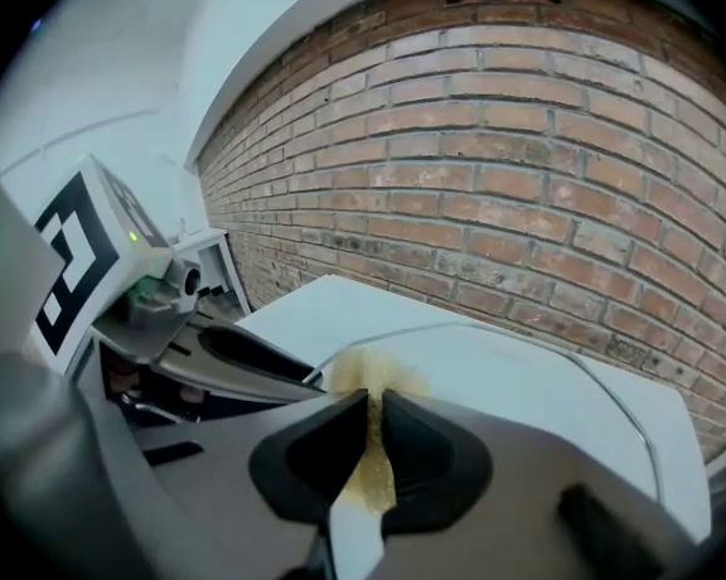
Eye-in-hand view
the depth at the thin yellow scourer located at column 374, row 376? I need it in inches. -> About 5 inches.
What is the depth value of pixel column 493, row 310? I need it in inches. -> It's about 14 inches away.
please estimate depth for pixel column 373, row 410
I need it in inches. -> Around 4 inches.
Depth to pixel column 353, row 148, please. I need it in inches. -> Estimated at 16 inches.
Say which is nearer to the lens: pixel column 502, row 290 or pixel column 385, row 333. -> Pixel column 385, row 333 is the nearer one.
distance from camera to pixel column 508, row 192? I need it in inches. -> Looks like 10 inches.
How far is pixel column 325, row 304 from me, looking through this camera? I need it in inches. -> I'd estimate 14 inches.
